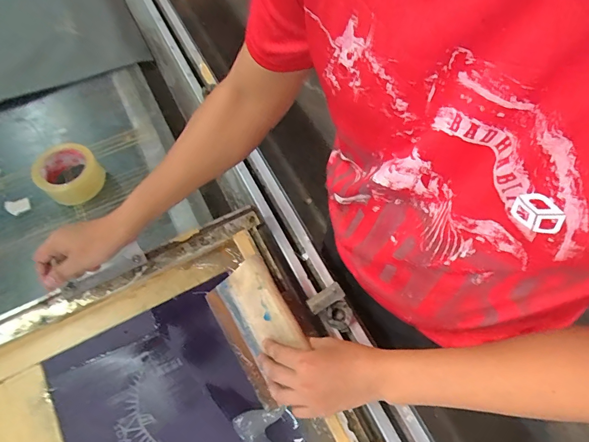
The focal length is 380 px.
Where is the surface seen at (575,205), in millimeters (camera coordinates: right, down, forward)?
(154, -9, 207)

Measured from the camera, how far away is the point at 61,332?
52.3cm

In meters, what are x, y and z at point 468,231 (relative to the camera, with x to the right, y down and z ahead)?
(0.127, 0.008, 0.275)

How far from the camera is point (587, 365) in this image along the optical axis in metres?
0.303

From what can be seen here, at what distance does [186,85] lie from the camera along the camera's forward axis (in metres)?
0.804

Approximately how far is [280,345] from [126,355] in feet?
0.744

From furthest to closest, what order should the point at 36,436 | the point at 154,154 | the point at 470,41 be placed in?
the point at 154,154 → the point at 36,436 → the point at 470,41

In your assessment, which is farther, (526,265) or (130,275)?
(130,275)

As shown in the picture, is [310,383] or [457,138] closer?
[457,138]

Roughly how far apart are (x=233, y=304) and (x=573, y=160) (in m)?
0.430

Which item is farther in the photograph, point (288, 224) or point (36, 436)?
point (288, 224)

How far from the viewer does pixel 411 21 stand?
0.229 m

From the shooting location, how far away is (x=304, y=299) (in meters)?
0.575

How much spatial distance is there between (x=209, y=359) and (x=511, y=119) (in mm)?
475

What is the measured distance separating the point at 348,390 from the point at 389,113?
292 millimetres

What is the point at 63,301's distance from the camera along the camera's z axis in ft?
1.698

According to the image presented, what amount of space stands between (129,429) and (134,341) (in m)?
0.110

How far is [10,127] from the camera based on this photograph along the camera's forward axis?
73.1 centimetres

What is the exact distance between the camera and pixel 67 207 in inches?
26.22

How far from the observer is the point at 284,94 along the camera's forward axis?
0.467 m

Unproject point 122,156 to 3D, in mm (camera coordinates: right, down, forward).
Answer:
(-320, -120, 703)

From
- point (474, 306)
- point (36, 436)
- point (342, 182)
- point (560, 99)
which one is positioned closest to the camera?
point (560, 99)

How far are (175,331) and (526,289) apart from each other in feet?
1.457
